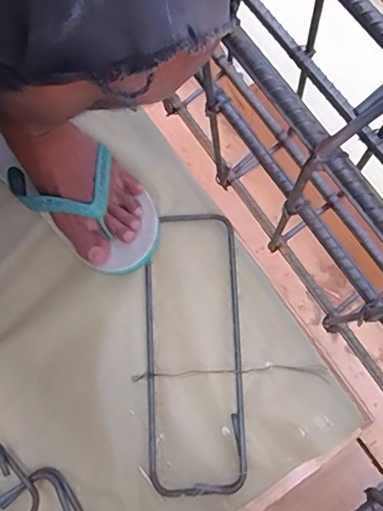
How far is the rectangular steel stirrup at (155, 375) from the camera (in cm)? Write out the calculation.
Endpoints: (184, 214), (199, 496)
Real size ≈ 31.2 cm
Size in the image = sqrt((199 - 184)^2 + (496 - 214)^2) = 282 px
Focal length ≈ 510 px
Depth = focal length * real size / size in the image = 510 * 31.2 / 282 = 56.4 cm
